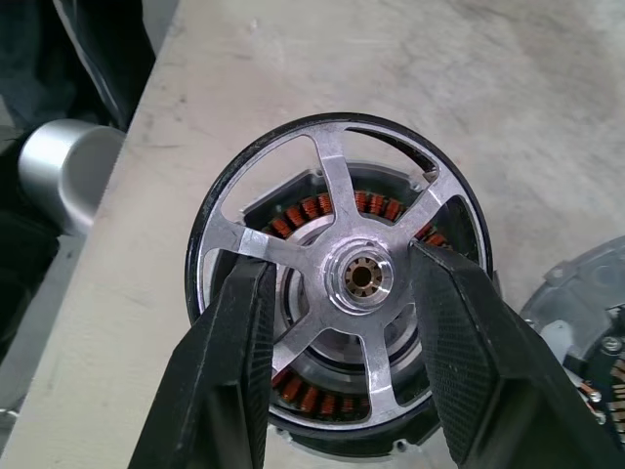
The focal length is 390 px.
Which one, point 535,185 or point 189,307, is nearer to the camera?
point 189,307

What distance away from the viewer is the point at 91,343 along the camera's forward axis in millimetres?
152

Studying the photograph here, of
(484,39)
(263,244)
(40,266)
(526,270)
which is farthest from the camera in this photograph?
(40,266)

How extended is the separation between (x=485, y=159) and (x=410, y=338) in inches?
4.16

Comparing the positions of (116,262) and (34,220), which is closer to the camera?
(116,262)

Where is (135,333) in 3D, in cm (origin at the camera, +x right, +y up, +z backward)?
(-6.9, -3.9, -15.2)

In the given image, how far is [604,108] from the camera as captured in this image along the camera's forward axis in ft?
0.590

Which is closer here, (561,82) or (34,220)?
(561,82)

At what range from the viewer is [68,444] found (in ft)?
0.460

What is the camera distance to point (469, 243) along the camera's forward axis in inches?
4.43

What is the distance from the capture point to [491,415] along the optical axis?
0.061 meters

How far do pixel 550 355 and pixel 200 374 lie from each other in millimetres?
56

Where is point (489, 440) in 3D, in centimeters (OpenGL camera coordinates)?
(3.0, -3.4, -6.3)

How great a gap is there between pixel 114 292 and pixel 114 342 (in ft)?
0.066

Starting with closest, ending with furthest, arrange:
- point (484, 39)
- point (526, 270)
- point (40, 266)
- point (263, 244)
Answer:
point (263, 244)
point (526, 270)
point (484, 39)
point (40, 266)

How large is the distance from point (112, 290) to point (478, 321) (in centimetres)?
14.4

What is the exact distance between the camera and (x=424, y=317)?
0.297 feet

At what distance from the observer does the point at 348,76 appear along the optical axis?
190mm

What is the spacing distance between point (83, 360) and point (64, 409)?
0.018m

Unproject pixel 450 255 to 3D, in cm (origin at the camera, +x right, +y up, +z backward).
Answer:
(3.2, -0.5, -8.7)

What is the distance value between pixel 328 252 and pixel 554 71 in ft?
0.544

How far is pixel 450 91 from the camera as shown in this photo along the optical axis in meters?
0.187

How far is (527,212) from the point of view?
16.5 centimetres
